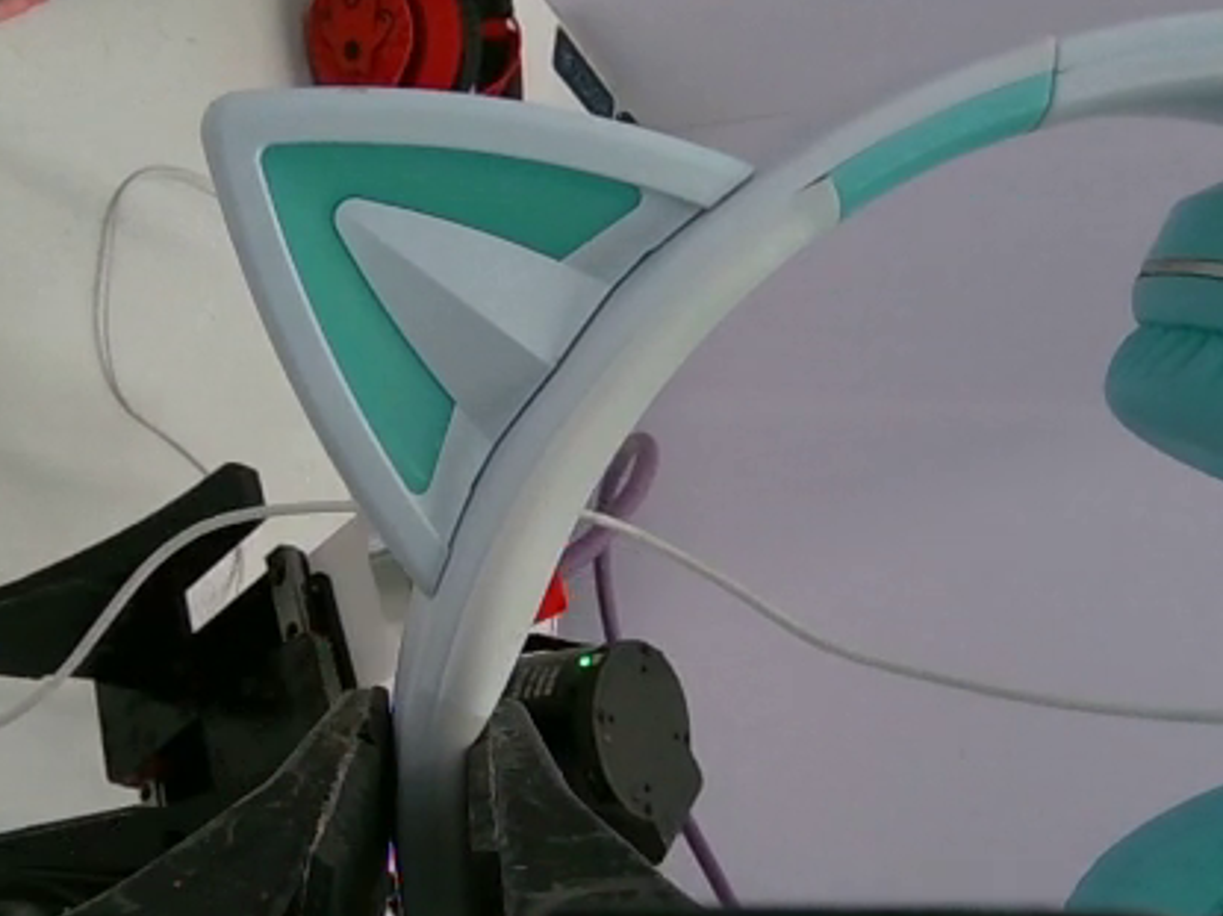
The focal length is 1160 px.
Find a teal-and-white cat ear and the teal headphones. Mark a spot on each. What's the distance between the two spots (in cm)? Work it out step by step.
Teal-and-white cat ear: pixel (428, 240), depth ≈ 11.6 cm
Teal headphones: pixel (487, 275), depth ≈ 11.6 cm
Difference across the image ≈ 0.7 cm
Depth difference = 11.6 − 11.6 = 0.0 cm
Straight-line distance = √(difference across the image² + depth difference²) = √(0.7² + 0.0²) = 0.7 cm
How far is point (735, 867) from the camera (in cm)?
87.3
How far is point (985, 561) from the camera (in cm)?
81.6
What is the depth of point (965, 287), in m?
0.846
